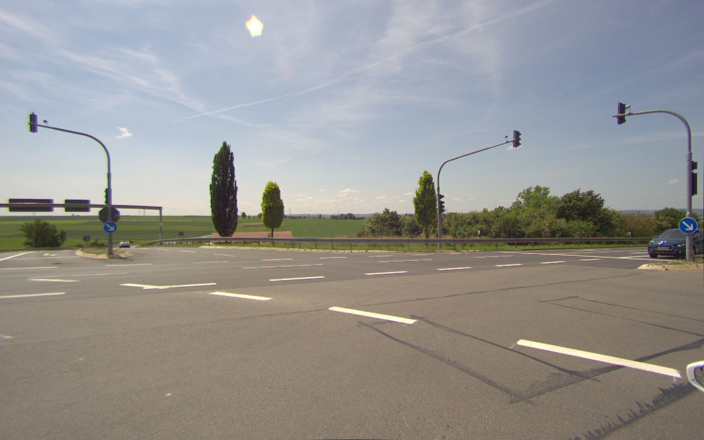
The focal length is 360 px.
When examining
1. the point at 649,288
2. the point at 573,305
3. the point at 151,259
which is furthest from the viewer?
the point at 151,259

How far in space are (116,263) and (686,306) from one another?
17160 millimetres

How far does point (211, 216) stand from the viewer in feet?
134

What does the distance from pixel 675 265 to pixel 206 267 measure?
16409 mm

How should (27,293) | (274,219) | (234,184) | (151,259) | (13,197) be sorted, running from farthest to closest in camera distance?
(13,197) > (234,184) > (274,219) > (151,259) > (27,293)

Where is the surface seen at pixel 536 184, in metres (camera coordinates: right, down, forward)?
(28.62, -5.78, 56.73)

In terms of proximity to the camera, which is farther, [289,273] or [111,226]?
[111,226]

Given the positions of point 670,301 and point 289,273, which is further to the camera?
point 289,273

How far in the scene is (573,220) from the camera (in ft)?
119

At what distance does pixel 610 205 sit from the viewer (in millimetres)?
40707

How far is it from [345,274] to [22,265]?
12236mm

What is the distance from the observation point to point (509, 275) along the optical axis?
10.3 m

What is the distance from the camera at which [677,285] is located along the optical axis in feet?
28.6

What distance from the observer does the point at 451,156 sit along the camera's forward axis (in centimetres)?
2402

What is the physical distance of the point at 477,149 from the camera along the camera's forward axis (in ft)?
72.8

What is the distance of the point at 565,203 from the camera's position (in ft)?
129

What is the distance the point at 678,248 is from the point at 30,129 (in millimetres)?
31486

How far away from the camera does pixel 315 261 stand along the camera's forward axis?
579 inches

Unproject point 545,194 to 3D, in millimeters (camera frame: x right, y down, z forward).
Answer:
(30703, -4324, 58234)

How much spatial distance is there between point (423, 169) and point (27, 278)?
25148mm

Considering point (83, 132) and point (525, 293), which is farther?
point (83, 132)

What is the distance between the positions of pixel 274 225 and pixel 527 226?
25.9m

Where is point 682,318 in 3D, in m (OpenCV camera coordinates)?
(5.22, 1.47, 5.75)
